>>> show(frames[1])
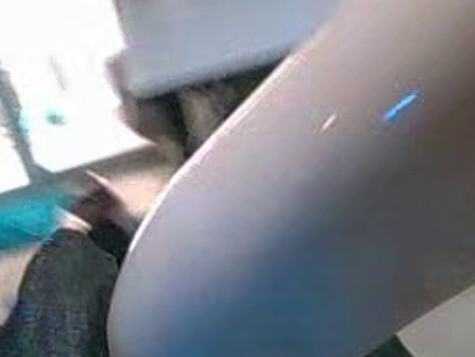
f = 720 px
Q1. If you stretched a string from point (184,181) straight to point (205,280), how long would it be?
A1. 1 cm

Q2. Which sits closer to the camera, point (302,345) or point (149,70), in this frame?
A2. point (302,345)

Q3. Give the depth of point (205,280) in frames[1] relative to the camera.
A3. 6 cm

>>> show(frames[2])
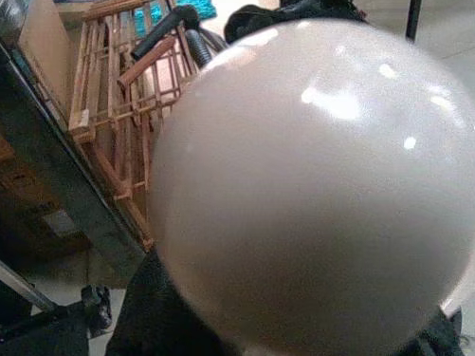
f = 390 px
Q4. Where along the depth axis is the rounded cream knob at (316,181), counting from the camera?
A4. 5 cm

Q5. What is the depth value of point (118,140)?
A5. 91 cm

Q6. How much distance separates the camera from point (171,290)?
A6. 7 cm

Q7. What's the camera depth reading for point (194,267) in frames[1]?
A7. 6 cm

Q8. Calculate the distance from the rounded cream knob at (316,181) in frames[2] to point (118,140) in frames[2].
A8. 92 cm

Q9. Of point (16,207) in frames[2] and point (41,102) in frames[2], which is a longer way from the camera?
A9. point (16,207) in frames[2]

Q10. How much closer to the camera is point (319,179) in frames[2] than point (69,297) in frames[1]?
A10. 2 cm

